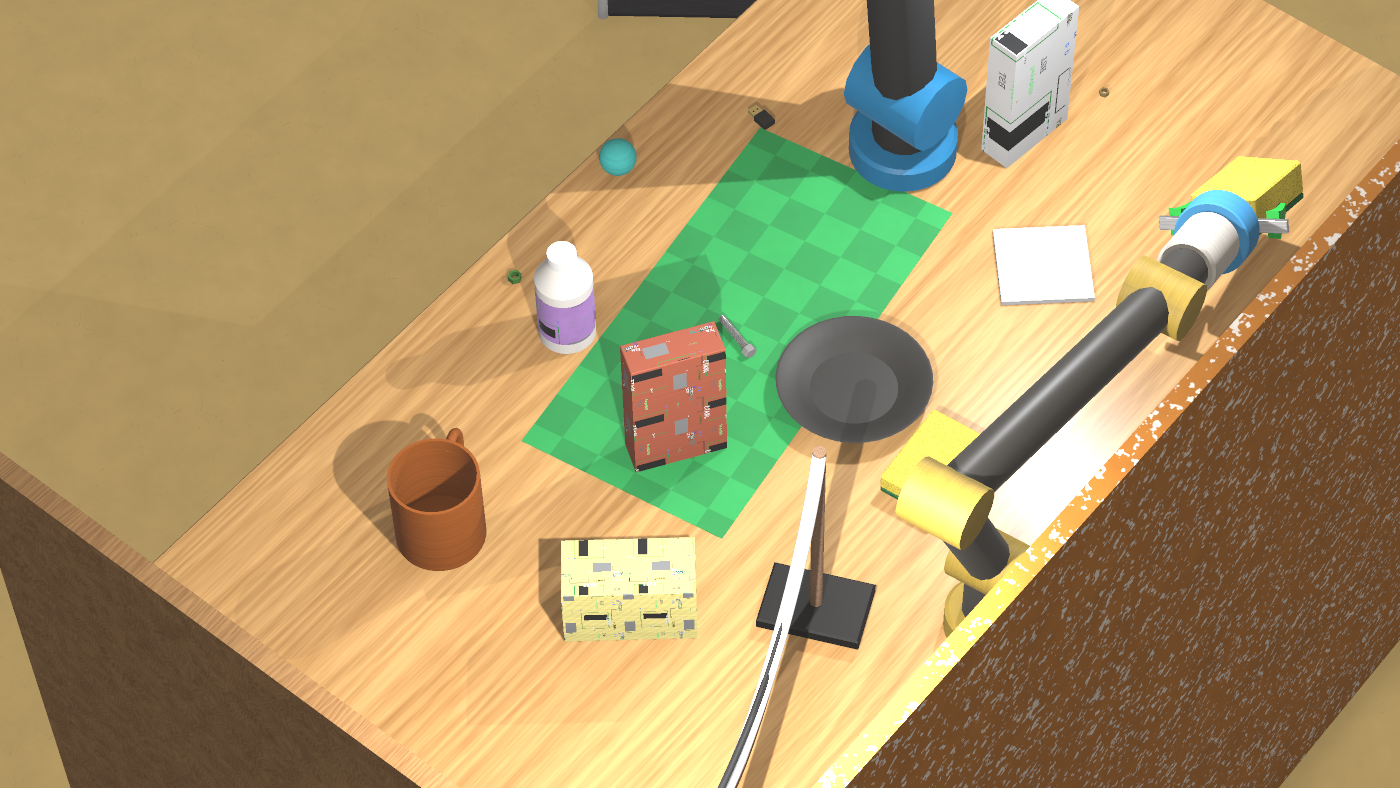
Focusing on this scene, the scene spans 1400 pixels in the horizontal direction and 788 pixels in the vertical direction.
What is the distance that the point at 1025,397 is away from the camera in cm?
316.7

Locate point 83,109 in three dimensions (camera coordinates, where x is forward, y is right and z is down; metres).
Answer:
(4.687, -0.820, -0.378)

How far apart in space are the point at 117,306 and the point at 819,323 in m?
1.250

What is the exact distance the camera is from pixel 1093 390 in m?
3.209

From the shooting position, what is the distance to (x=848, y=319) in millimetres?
3593

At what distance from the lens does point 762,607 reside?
339.5 cm

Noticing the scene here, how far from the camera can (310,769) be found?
305.0 centimetres

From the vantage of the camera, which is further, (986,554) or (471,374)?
(471,374)

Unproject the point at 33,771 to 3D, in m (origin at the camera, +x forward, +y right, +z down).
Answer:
(4.093, -0.774, 0.438)

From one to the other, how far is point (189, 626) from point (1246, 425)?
3.093 feet

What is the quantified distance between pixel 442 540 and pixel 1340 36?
1.839 meters

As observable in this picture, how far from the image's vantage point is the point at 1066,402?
125.01 inches

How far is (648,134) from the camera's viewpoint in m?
3.767

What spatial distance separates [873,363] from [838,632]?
13.04 inches

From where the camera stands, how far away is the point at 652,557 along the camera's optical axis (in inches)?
131.98

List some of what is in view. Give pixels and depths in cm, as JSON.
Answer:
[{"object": "ball", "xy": [617, 157], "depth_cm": 370.4}, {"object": "plate", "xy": [854, 379], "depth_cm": 356.7}]

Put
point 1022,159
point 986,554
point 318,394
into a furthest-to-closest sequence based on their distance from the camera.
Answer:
point 318,394 → point 1022,159 → point 986,554

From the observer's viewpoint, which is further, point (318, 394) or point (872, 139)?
point (318, 394)
